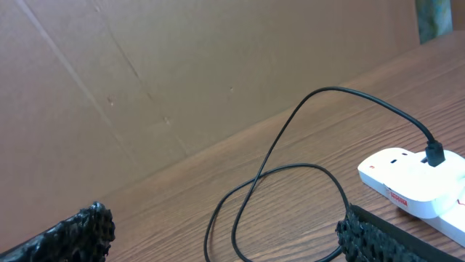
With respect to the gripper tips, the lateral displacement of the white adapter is 178mm right.
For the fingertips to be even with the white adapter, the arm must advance 103mm.
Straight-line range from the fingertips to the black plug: 233mm.
